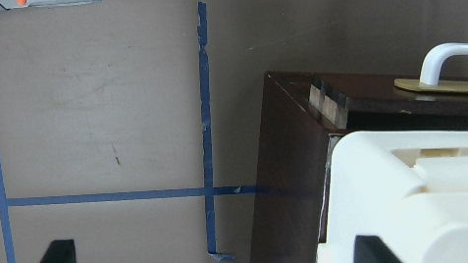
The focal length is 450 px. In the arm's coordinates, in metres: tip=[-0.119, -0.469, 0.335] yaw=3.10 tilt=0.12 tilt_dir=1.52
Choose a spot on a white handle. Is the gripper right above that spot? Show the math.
White handle: at (441, 53)
Spot straight below the gripper: (187, 68)
Offset right in the picture ≈ 0.179 m
Offset up in the picture ≈ 0.040 m
Picture right, in the arm's axes = (cos(yaw), sin(yaw)) = (cos(3.10), sin(3.10)) = (-0.999, 0.042)
Picture up, in the arm's axes = (-sin(yaw), cos(yaw)) = (-0.042, -0.999)
Move = offset right * picture right + offset up * picture up = 0.179 * (-0.999, 0.042) + 0.040 * (-0.042, -0.999) = (-0.181, -0.032) m
New position = tip + move = (-0.119, -0.469) + (-0.181, -0.032) = (-0.300, -0.501) m
Length of the move = sqrt((-0.181)^2 + (-0.032)^2) = 0.184 m
Lined up (within 0.02 m)? 0.184 >= 0.02, so no
